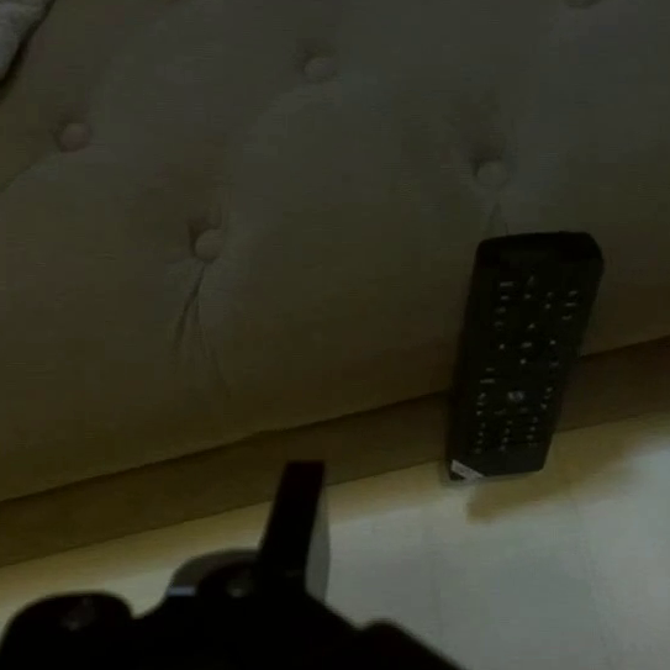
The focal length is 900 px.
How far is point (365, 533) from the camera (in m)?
0.531
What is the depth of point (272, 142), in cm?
51.2
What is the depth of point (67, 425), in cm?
46.9
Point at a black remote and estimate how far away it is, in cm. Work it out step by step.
Location: (525, 359)
Opposite edges: (458, 344), (573, 367)
Apparent size = √((573 − 458)² + (367 − 344)²) = 117 px
Actual size ≈ 5.5 cm
Distance from the camera = focal length × actual size / apparent size = 900 × 5.5 / 117 = 42.3 cm
